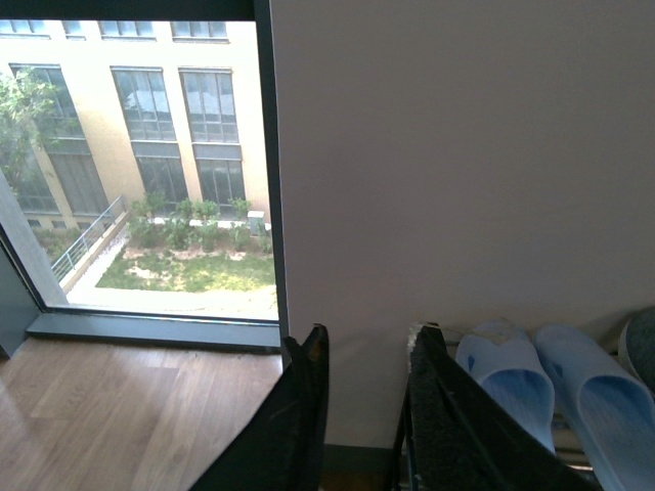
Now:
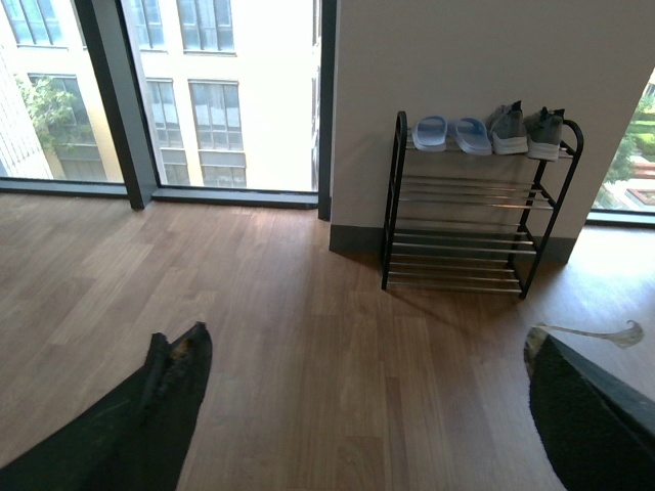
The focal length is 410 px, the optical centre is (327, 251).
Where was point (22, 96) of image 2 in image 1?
[5, 87]
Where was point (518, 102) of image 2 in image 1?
hidden
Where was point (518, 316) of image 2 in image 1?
hidden
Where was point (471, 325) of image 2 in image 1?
hidden
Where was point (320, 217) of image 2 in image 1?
hidden
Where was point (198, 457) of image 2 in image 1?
out of view
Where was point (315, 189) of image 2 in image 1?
hidden
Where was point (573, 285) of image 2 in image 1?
hidden
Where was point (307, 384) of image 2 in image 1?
hidden
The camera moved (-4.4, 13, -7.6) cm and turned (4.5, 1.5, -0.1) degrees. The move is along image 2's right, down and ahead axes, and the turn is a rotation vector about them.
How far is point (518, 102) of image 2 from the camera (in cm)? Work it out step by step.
Match in image 1: hidden, so can't triangulate
Depth: about 108.0 cm
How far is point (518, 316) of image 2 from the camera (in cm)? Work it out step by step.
Match in image 1: hidden, so can't triangulate
Depth: about 117.1 cm
